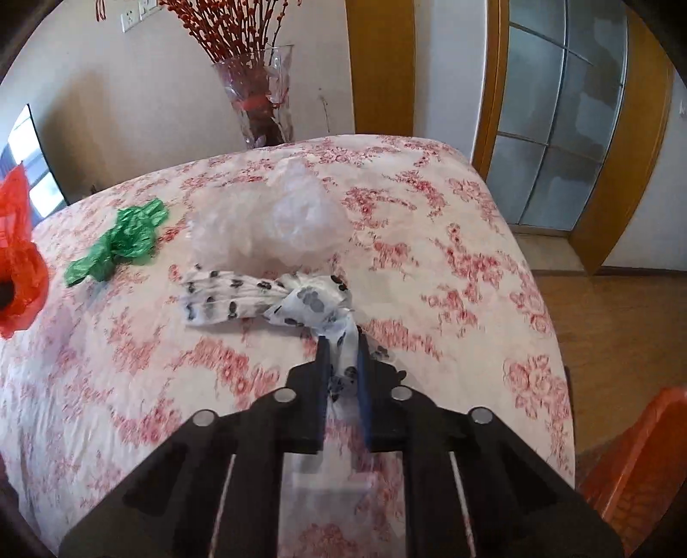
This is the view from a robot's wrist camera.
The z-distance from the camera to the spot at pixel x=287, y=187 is 13 centimetres.
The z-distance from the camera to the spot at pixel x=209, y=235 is 15 centimetres.
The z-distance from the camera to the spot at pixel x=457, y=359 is 12 centimetres.
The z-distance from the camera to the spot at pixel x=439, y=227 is 19 centimetres.
